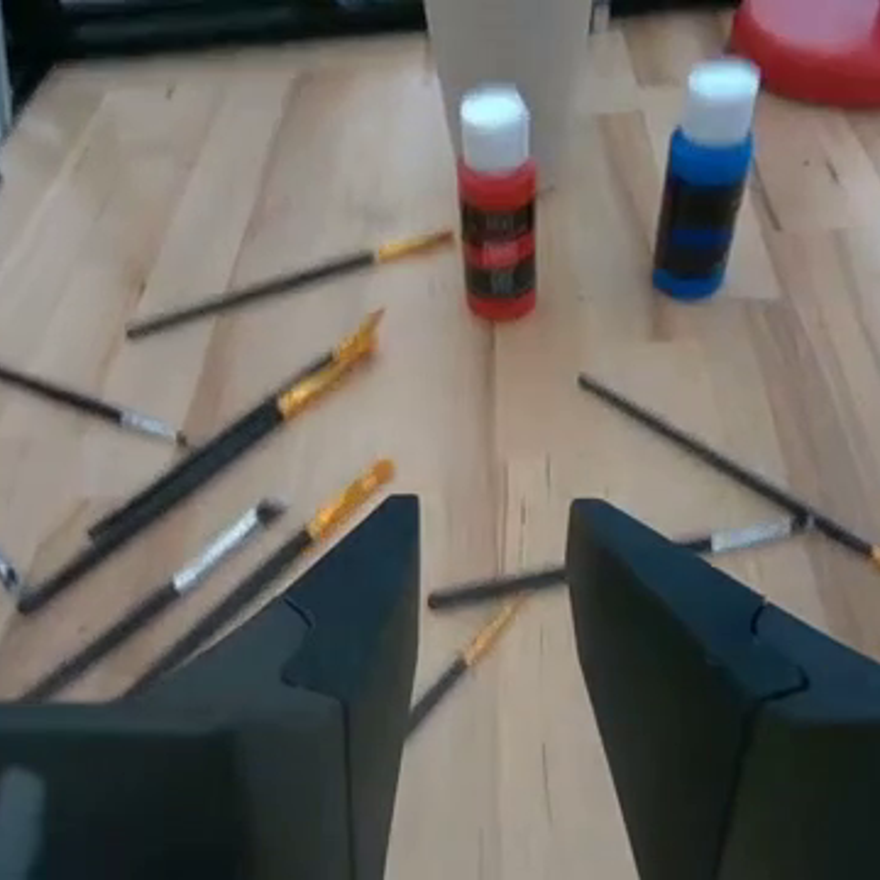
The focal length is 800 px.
**If you covered the half of the photo that doesn't show the bottle at 707,162, which half would stay visible, left or right?**
right

**To push the beige cup closer to the bottle at 707,162, which way in the camera image should the gripper shove it, left or right?**
right

